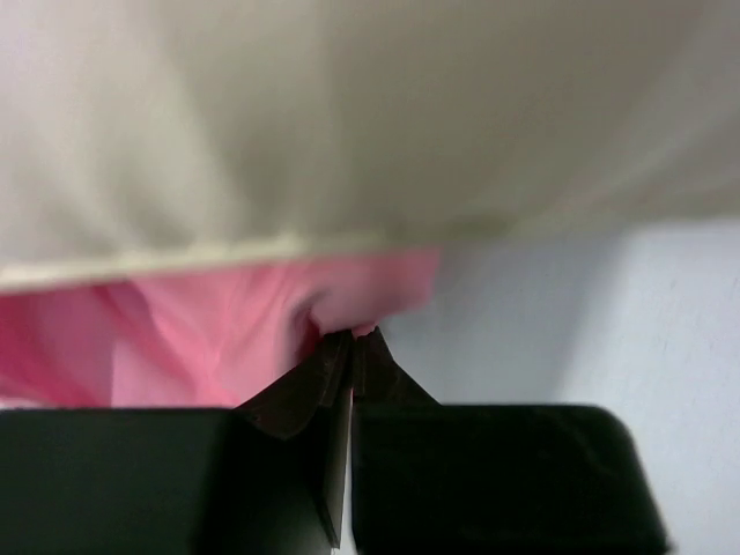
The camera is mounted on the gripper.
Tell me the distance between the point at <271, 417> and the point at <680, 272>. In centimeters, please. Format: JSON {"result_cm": 11.3}
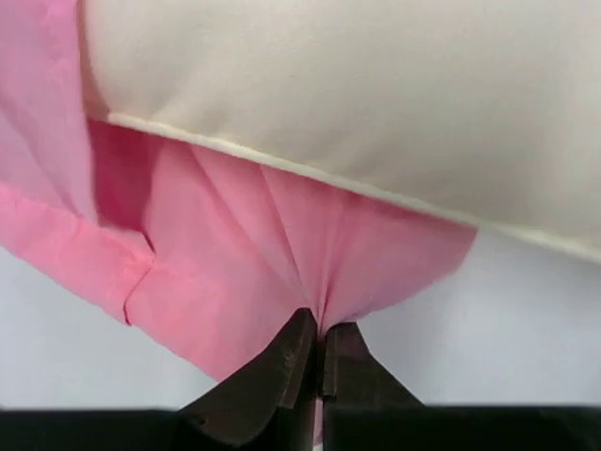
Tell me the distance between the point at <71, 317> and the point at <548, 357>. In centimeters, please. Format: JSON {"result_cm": 25.2}
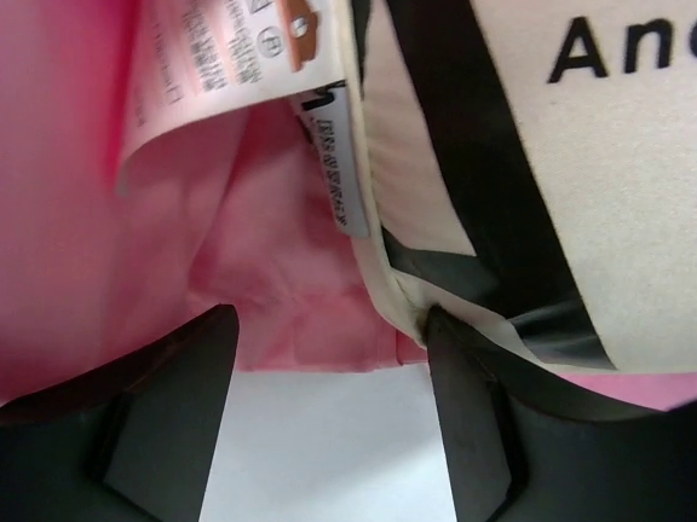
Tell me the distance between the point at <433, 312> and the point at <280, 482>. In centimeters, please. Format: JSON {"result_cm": 12.3}
